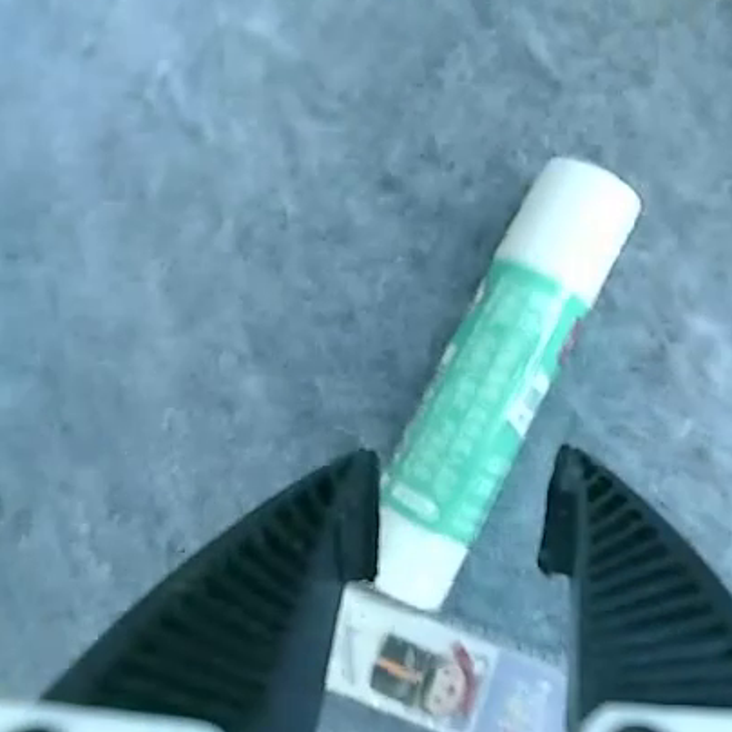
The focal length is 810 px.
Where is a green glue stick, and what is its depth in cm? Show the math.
Location: (508, 357)
Endpoints: (384, 594), (599, 166)
Span in pixels = sqrt((599 - 384)^2 + (594 - 166)^2) = 479 px
Physical span ≈ 8.2 cm
Depth = focal length * physical span / span in pixels = 810 * 8.2 / 479 = 13.9 cm
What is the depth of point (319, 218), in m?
0.165
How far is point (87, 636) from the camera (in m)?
0.157
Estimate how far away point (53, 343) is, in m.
0.165
